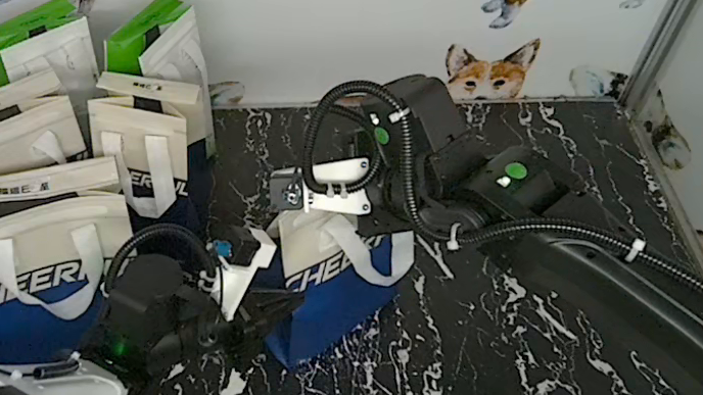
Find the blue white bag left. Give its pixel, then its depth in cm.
(36, 126), 88.1 cm
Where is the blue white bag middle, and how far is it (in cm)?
(30, 258), 82.4 cm
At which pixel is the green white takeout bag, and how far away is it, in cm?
(53, 42), 96.5 cm
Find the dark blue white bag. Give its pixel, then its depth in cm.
(137, 126), 86.7 cm
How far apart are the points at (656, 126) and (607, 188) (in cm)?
19.2
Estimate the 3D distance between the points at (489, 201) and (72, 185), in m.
0.442
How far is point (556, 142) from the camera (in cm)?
119.6
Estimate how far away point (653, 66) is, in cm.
119.5
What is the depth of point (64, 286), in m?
0.851
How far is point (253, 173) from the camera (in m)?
1.155
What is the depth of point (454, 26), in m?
1.176
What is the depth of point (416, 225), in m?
0.584
